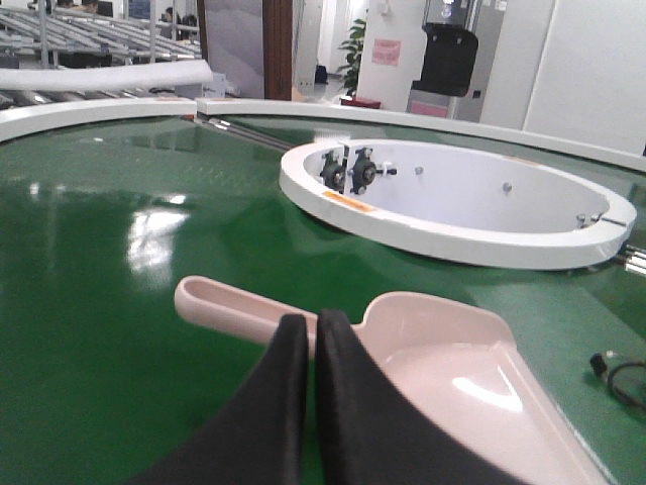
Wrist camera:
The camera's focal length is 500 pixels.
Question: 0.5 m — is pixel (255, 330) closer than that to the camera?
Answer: Yes.

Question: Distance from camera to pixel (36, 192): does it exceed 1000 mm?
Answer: No.

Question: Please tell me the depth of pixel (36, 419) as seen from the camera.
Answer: About 31.3 cm.

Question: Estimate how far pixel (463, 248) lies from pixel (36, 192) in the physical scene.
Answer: About 56.1 cm.

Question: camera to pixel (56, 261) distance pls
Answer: About 50.7 cm.

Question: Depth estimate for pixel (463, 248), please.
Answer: About 60.3 cm.

